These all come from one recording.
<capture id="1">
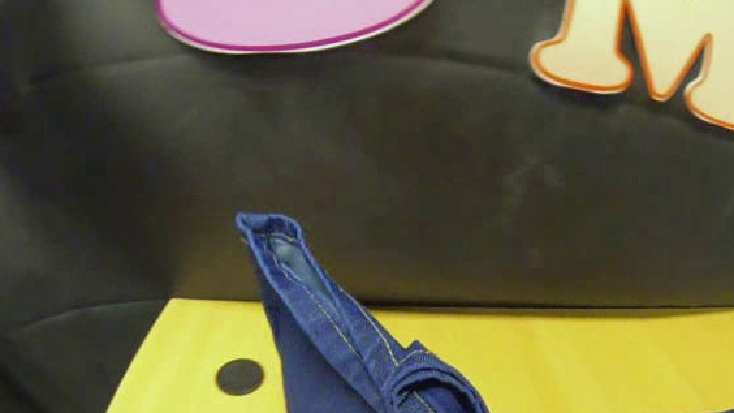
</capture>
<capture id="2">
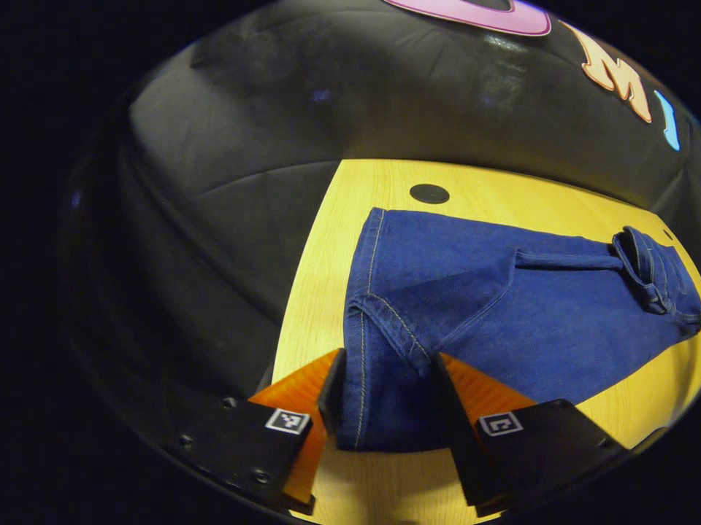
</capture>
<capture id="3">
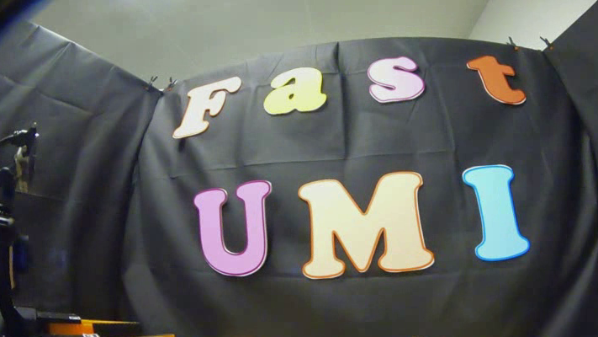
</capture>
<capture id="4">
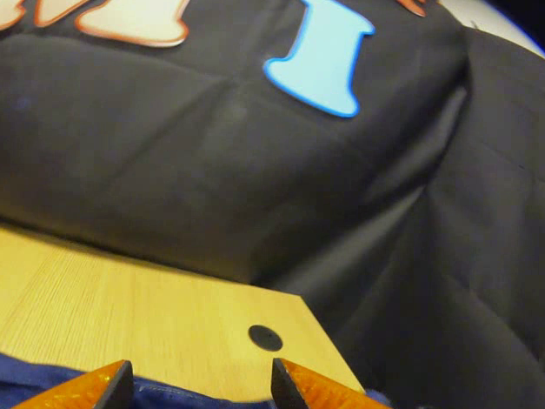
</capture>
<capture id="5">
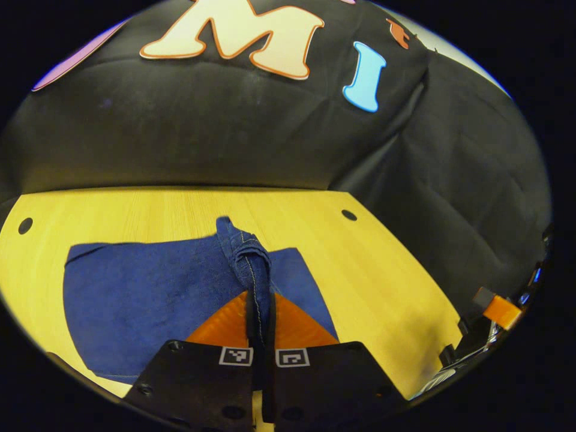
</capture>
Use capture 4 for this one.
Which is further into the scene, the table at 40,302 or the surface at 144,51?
the surface at 144,51
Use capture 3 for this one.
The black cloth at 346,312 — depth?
63.5 centimeters
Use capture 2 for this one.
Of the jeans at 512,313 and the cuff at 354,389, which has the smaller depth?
the cuff
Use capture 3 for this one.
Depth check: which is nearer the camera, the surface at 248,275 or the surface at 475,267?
the surface at 475,267
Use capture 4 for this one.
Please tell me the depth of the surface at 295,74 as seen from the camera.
37.8 centimeters
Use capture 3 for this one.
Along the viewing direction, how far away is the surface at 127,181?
100.1 centimeters
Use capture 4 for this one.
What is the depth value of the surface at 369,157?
51.4 centimeters
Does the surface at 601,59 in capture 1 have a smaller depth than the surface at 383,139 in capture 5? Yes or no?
yes
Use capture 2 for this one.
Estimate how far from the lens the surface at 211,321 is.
48.9 centimeters
